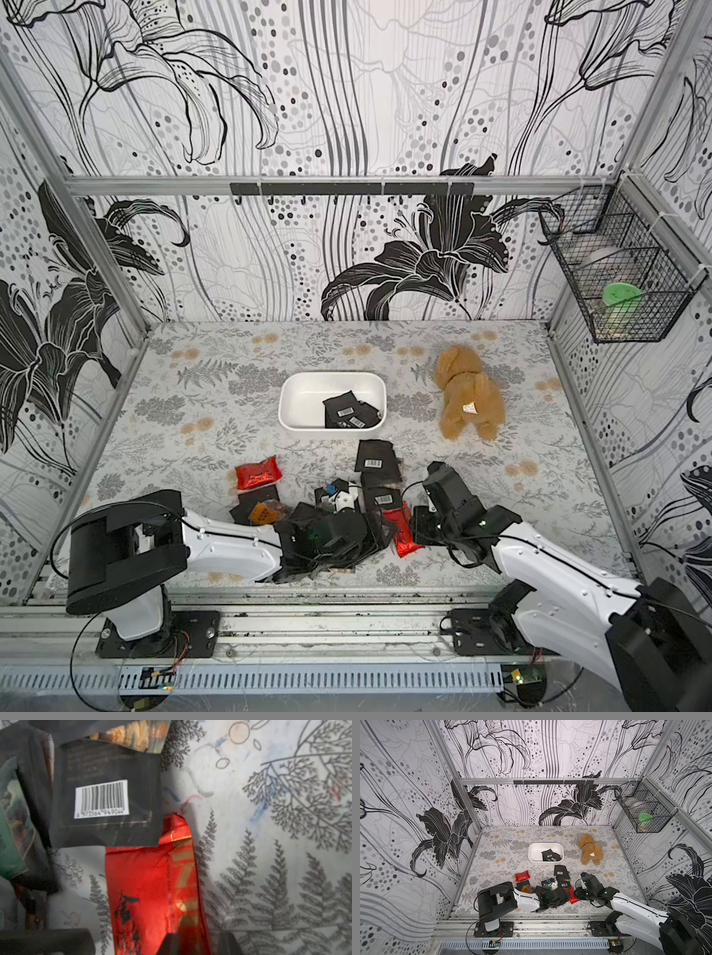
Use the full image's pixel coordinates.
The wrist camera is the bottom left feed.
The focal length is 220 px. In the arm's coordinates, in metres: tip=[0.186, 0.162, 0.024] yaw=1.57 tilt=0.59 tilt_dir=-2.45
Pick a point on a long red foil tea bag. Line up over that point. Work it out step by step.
Long red foil tea bag: at (154, 893)
Where the gripper would land: (203, 939)
Gap right in the image ≈ -0.024 m
Gap up in the image ≈ 0.016 m
Image right, in the arm's axes = (cos(yaw), sin(yaw)) = (cos(1.57), sin(1.57)) = (0.001, 1.000)
Image up, in the arm's axes = (-sin(yaw), cos(yaw)) = (-1.000, 0.001)
Move = gap right × image right + gap up × image up = -0.024 × (0.001, 1.000) + 0.016 × (-1.000, 0.001) = (-0.016, -0.024) m
New position = tip + move = (0.186, 0.162) + (-0.016, -0.024) = (0.170, 0.138) m
Length of the move = √((-0.016)² + (-0.024)²) = 0.029 m
Already lined up (within 0.02 m)? 0.029 ≥ 0.02, so no
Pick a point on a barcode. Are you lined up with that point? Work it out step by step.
Barcode: at (106, 797)
Where the gripper would land: (203, 939)
Gap right in the image ≈ -0.053 m
Gap up in the image ≈ 0.059 m
Image right, in the arm's axes = (cos(yaw), sin(yaw)) = (cos(1.57), sin(1.57)) = (0.001, 1.000)
Image up, in the arm's axes = (-sin(yaw), cos(yaw)) = (-1.000, 0.001)
Move = gap right × image right + gap up × image up = -0.053 × (0.001, 1.000) + 0.059 × (-1.000, 0.001) = (-0.059, -0.053) m
New position = tip + move = (0.186, 0.162) + (-0.059, -0.053) = (0.127, 0.109) m
Length of the move = √((-0.059)² + (-0.053)²) = 0.079 m
Lined up (within 0.02 m)? 0.079 ≥ 0.02, so no
